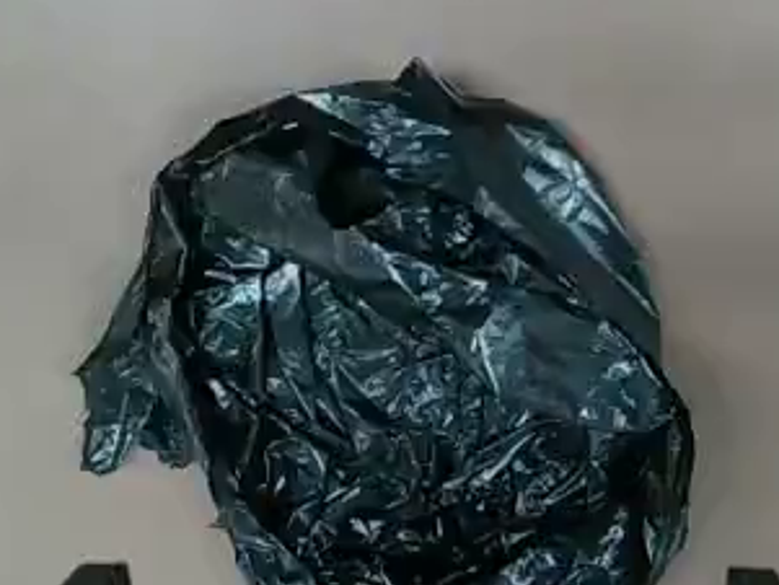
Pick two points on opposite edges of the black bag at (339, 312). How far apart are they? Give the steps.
Real span ≈ 37.2 cm
Edge pixels: (166, 166), (656, 580)
Span in the image = √((656 − 166)² + (580 − 166)²) = 641 px
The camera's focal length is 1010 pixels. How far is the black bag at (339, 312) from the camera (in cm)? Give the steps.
Depth = focal length × real span / span in the image = 1010 × 37.2 / 641 = 58.6 cm
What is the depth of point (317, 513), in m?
0.626
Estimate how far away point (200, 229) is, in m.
0.571
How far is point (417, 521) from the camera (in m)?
0.633
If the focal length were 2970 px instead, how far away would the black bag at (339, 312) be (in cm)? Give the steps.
Depth = focal length × real span / span in the image = 2970 × 37.2 / 641 = 172.4 cm
